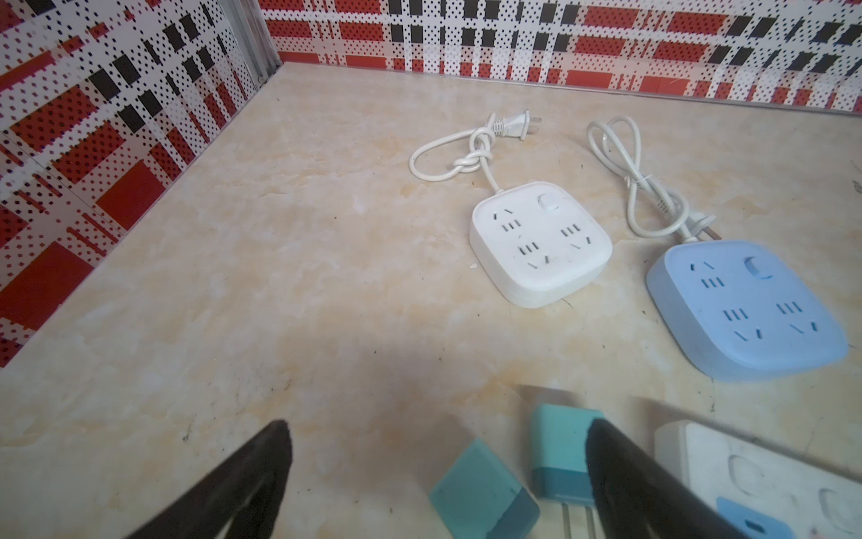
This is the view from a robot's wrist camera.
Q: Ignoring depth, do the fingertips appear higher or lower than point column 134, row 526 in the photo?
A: higher
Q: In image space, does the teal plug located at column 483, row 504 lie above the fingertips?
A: no
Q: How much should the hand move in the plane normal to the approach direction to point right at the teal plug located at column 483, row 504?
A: 0.024 m to the right / 0.083 m down
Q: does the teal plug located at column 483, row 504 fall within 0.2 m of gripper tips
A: yes
